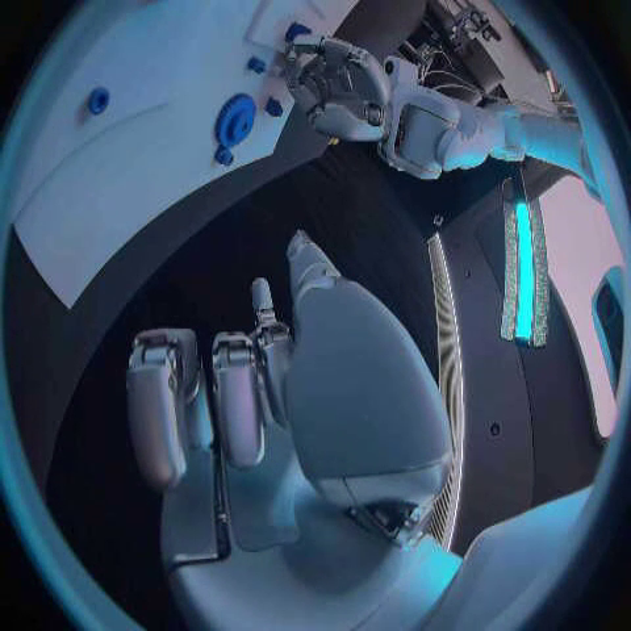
Find the depth of pixel <435, 207>. Give it in mm. A rough figure will do. Answer: 2038
how far away is pixel <216, 138> from pixel <435, 207>
Give it in mm. A rough figure will do. Answer: 2938
which one closer to camera, pixel <183, 232> or pixel <435, 220>? Answer: pixel <183, 232>
